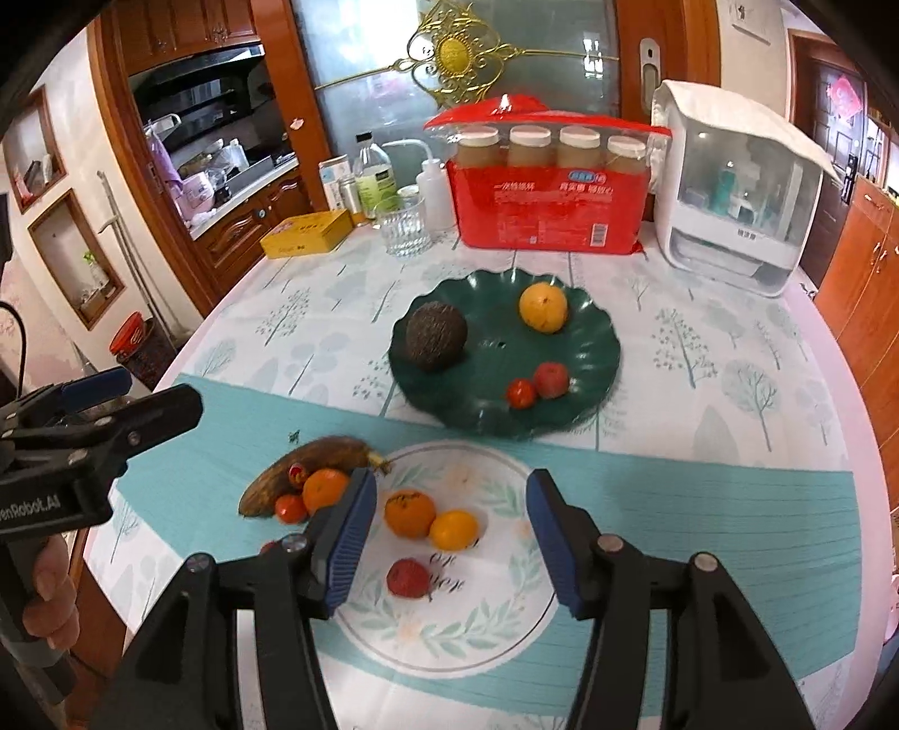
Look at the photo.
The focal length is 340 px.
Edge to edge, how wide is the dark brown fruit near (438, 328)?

6.0 cm

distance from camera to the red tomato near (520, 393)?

30.2 cm

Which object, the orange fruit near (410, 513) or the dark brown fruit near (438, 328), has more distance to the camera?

The dark brown fruit

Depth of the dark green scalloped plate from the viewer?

33.6 cm

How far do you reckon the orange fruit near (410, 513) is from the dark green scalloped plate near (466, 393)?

13.6 cm

